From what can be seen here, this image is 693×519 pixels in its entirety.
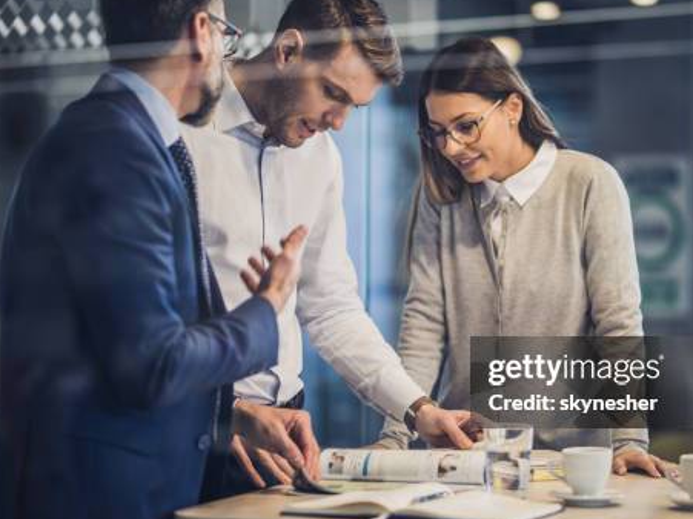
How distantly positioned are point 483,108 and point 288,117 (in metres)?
0.42

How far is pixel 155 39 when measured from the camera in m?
2.71

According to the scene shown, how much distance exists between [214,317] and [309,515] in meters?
0.55

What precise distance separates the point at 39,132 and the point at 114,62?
26cm

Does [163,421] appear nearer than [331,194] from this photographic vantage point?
Yes

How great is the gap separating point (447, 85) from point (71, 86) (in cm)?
84

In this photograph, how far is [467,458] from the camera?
2432mm

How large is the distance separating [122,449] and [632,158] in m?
1.17

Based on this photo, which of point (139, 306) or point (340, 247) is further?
point (340, 247)

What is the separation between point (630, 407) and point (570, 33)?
31.4 inches

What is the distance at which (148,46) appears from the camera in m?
2.72

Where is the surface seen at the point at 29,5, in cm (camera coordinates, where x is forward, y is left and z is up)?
(309, 75, 60)

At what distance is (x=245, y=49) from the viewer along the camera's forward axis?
9.28 ft

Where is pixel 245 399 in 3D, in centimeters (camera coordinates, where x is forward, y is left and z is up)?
(274, 21, -30)

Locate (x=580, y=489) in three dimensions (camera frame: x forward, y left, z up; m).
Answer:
(2.18, -0.40, -0.39)

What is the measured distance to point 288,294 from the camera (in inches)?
104

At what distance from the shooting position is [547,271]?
2688 millimetres

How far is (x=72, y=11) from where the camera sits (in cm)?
300

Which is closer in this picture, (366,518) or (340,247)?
(366,518)

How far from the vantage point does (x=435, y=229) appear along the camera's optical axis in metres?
2.80

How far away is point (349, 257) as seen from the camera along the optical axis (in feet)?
9.38
